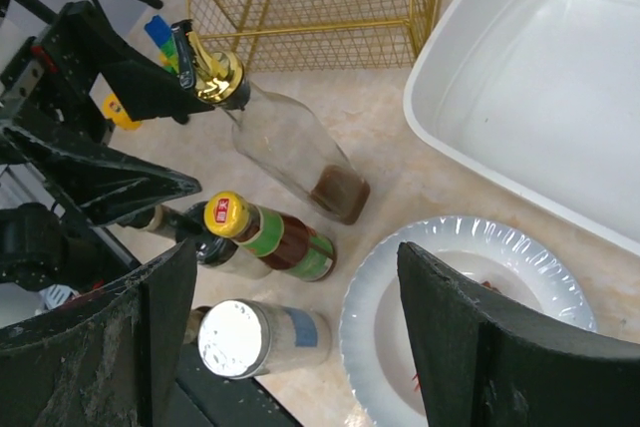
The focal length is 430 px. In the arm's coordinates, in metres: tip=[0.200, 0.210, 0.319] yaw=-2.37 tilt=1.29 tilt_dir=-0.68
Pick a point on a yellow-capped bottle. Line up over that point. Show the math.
Yellow-capped bottle: at (296, 251)
Going straight down, the gripper lands at: (420, 326)
Gap right in the image ~ -0.090 m
Gap up in the image ~ 0.060 m
Image right, in the arm's axes = (cos(yaw), sin(yaw)) = (cos(-2.37), sin(-2.37)) = (-0.717, -0.697)
Image up, in the arm's axes = (-sin(yaw), cos(yaw)) = (0.697, -0.717)
Move = gap right * image right + gap up * image up = -0.090 * (-0.717, -0.697) + 0.060 * (0.697, -0.717) = (0.106, 0.020) m
New position = tip + move = (0.200, 0.210) + (0.106, 0.020) = (0.306, 0.230) m
Length of the move = sqrt(0.106**2 + 0.020**2) = 0.108 m
Lined up to begin with (within 0.02 m)? 0.108 >= 0.02, so no
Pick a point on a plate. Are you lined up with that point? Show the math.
Plate: at (487, 249)
Going straight down, the gripper lands at: (420, 326)
Gap right in the image ~ 0.070 m
Gap up in the image ~ 0.060 m
Image right, in the arm's axes = (cos(yaw), sin(yaw)) = (cos(-2.37), sin(-2.37)) = (-0.717, -0.697)
Image up, in the arm's axes = (-sin(yaw), cos(yaw)) = (0.697, -0.717)
Move = gap right * image right + gap up * image up = 0.070 * (-0.717, -0.697) + 0.060 * (0.697, -0.717) = (-0.008, -0.092) m
New position = tip + move = (0.200, 0.210) + (-0.008, -0.092) = (0.192, 0.118) m
Length of the move = sqrt((-0.008)**2 + (-0.092)**2) = 0.092 m
Lined up (within 0.02 m)? 0.092 >= 0.02, so no
